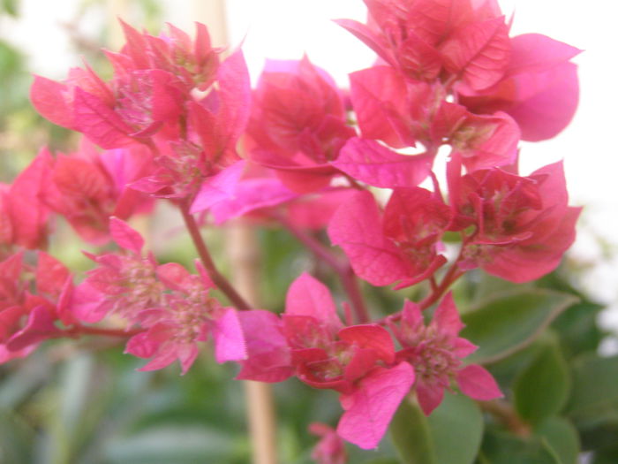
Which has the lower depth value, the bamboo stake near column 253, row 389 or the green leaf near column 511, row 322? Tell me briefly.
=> The green leaf, I think.
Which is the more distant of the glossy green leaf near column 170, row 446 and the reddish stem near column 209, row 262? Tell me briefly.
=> The glossy green leaf is further.
